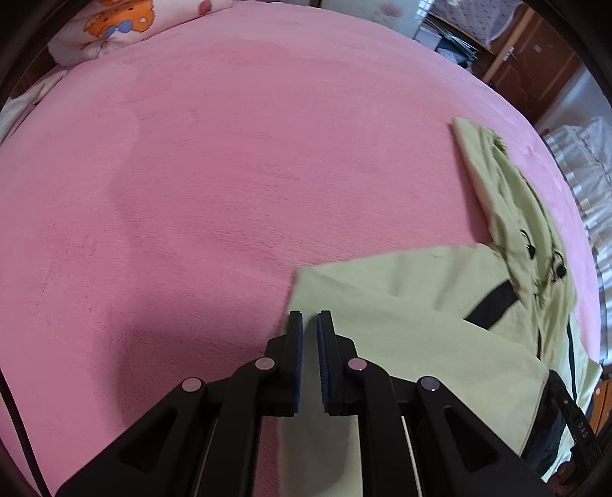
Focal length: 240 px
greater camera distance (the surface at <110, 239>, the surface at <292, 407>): The surface at <110, 239>.
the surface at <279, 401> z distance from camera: 2.6 inches.
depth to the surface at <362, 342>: 5.3 inches.
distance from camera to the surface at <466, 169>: 9.3 inches.
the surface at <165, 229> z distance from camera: 5.7 inches.
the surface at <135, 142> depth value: 6.8 inches.
